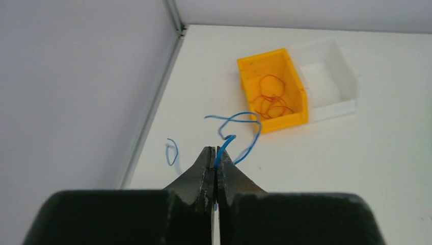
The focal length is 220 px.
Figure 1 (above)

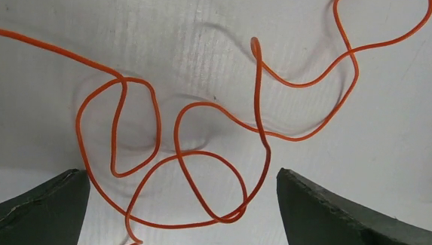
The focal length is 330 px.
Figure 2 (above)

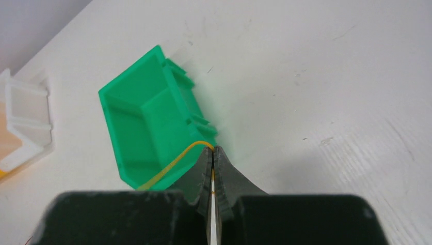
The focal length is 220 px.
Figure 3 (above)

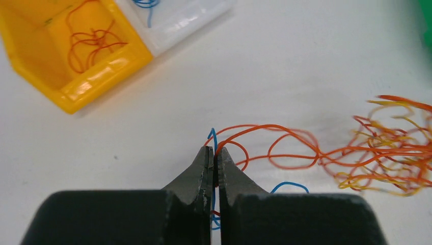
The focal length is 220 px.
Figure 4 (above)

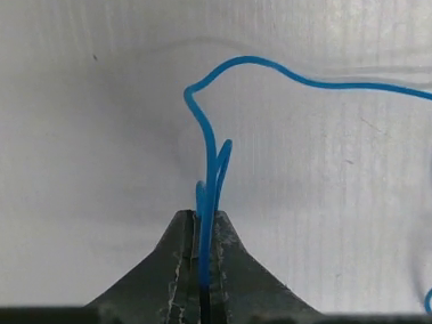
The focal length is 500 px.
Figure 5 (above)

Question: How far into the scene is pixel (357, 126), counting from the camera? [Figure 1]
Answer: Approx. 49.4 cm.

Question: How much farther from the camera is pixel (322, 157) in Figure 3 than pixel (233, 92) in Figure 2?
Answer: 10.2 cm.

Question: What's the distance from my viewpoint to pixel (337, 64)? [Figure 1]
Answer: Approx. 50.3 cm.

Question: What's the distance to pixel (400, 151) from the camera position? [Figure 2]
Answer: Approx. 23.1 cm.

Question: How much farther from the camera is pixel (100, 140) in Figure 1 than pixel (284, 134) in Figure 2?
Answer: 29.6 cm.

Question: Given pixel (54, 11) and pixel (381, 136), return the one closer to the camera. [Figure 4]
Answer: Pixel (381, 136).

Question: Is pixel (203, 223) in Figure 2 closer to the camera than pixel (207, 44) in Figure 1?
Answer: Yes.

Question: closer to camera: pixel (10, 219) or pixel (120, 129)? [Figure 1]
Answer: Pixel (10, 219).

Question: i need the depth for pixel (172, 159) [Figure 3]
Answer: Approx. 34.5 cm.

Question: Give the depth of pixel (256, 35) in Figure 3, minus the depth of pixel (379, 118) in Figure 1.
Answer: -15.5 cm.

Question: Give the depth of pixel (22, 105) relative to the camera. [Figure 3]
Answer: Approx. 45.0 cm.

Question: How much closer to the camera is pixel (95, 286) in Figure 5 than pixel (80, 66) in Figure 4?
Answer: 11.3 cm.

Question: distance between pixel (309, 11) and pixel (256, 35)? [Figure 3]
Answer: Approx. 7.9 cm.

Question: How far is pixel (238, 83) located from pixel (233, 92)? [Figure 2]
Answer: Approx. 0.5 cm.

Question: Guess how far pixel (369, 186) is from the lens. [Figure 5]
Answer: Approx. 16.4 cm.

